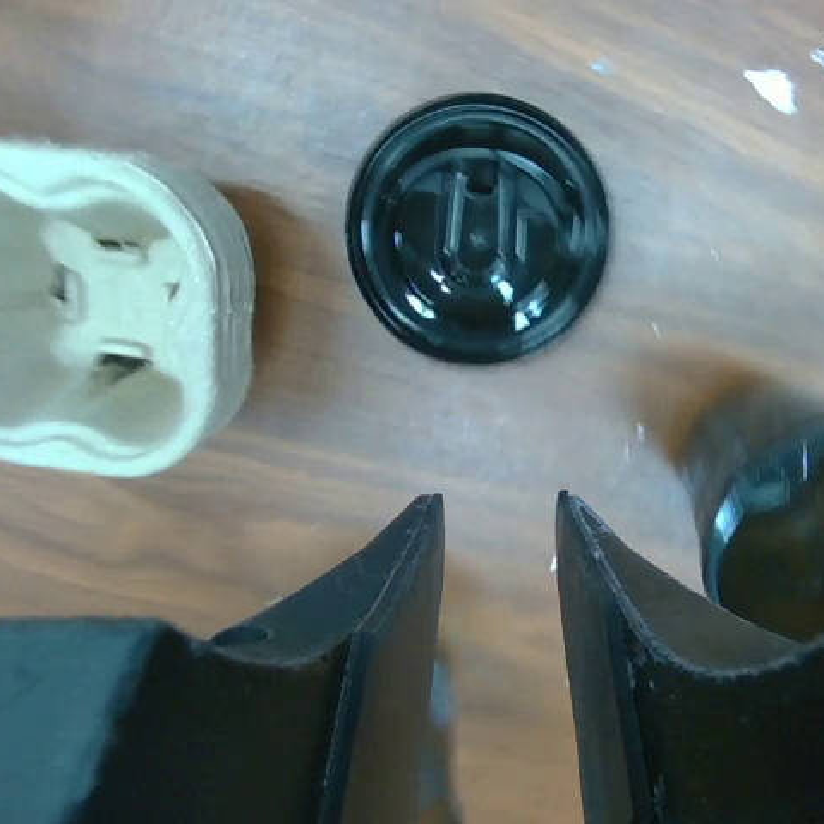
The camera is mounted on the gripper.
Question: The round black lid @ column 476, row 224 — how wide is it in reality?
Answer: ~9 centimetres

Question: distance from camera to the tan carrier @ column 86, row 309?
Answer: ~25 centimetres

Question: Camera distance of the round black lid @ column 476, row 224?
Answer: ~24 centimetres

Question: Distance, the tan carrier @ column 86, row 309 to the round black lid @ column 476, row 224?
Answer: ~15 centimetres

